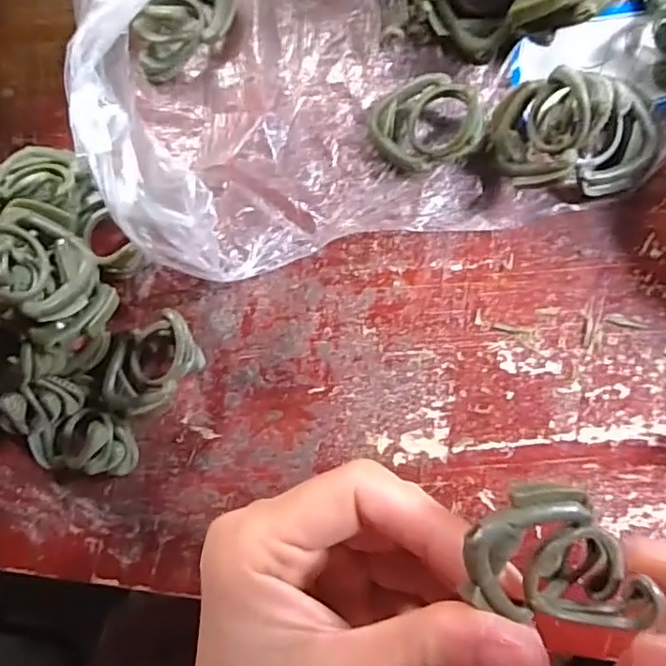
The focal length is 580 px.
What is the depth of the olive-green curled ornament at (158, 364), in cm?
20.2
